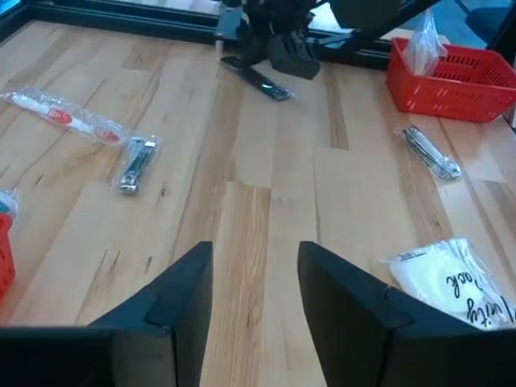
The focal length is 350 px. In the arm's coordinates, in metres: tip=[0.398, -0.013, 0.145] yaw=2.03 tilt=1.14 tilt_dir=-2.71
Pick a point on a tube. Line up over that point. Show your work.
Tube: at (257, 82)
Going straight down, the gripper lands: below the picture
Error right in the picture ≈ 0.036 m
Error up in the picture ≈ 0.386 m
Picture right, in the arm's axes = (cos(yaw), sin(yaw)) = (cos(2.03), sin(2.03)) = (-0.443, 0.896)
Picture up, in the arm's axes = (-sin(yaw), cos(yaw)) = (-0.896, -0.443)
Move = error right · picture right + error up · picture up = 0.036 · (-0.443, 0.896) + 0.386 · (-0.896, -0.443) = (-0.362, -0.139) m
Target = tip + move = (0.398, -0.013) + (-0.362, -0.139) = (0.036, -0.152) m
Length of the move = √((-0.362)² + (-0.139)²) = 0.388 m
Already lined up (within 0.02 m)? 0.388 ≥ 0.02, so no
